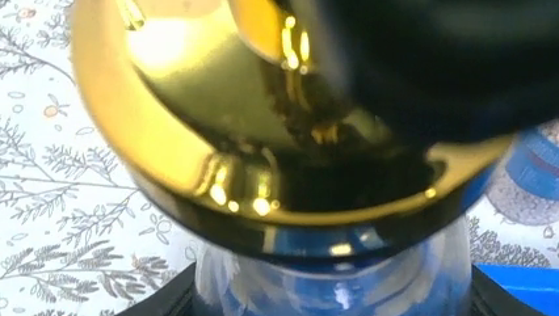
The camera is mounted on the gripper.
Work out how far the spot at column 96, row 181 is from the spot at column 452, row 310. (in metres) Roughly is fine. 0.29 metres
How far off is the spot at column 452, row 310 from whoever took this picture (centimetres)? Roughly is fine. 10 centimetres
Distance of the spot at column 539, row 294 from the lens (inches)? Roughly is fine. 9 inches
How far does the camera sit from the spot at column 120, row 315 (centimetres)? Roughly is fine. 10 centimetres
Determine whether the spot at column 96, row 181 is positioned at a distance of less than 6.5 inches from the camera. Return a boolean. false
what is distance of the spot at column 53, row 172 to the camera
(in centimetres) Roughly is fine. 37 centimetres
